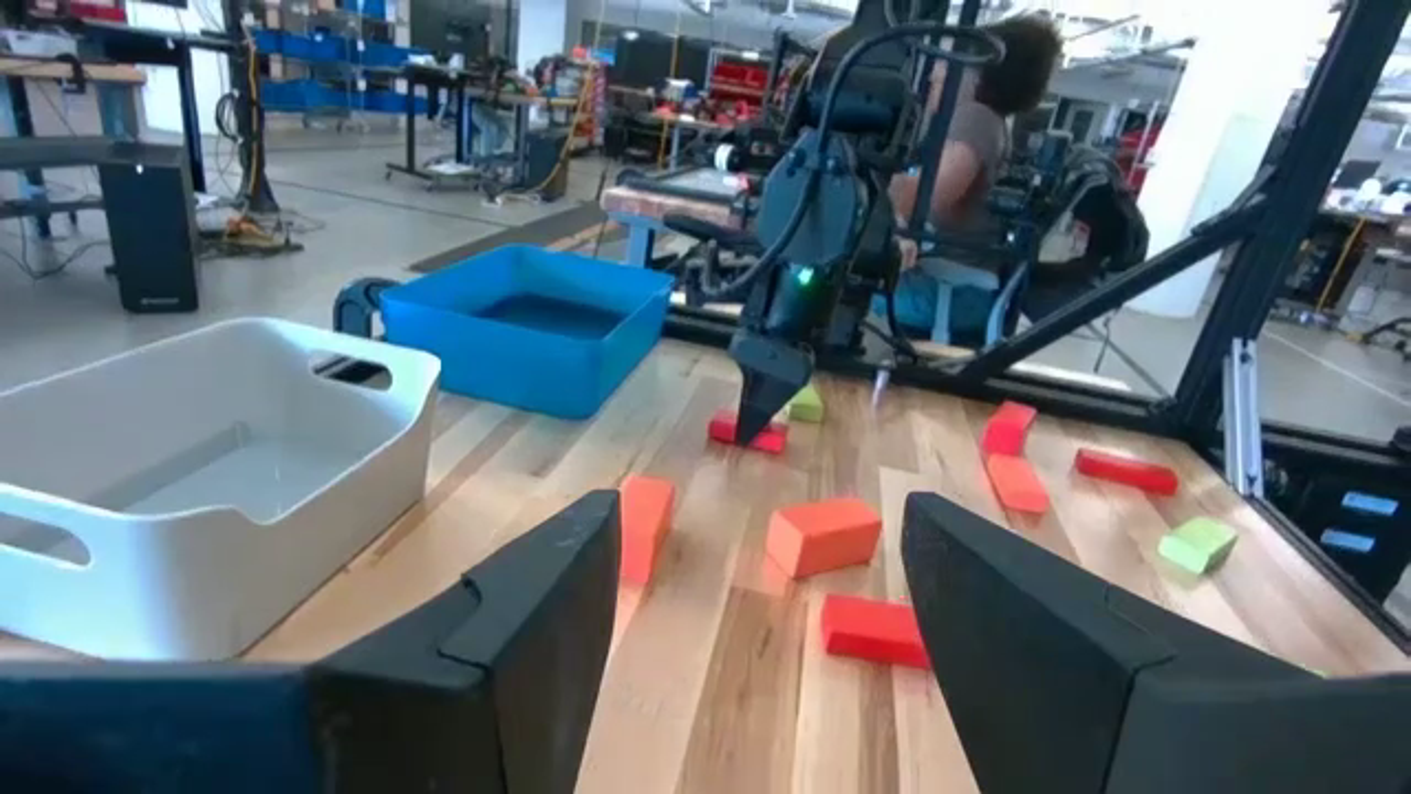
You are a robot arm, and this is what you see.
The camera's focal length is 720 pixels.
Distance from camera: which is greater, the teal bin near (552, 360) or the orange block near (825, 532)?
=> teal bin
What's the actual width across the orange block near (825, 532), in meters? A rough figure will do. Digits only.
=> 0.04
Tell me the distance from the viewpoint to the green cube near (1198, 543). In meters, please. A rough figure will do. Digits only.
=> 0.48
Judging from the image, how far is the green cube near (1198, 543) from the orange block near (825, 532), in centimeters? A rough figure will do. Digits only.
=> 28
